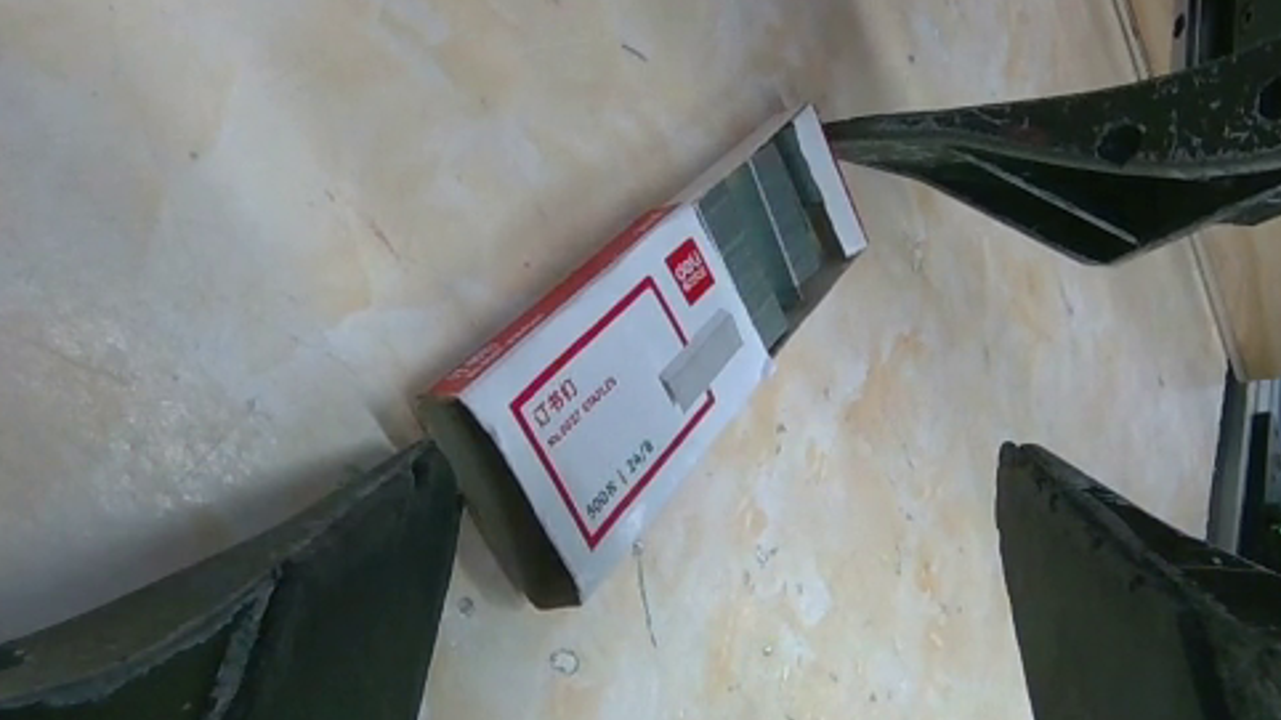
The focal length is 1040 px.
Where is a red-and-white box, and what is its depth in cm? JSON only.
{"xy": [578, 418], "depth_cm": 16.1}
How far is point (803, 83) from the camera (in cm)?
25.7
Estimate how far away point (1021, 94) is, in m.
0.384
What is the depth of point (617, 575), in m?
0.182
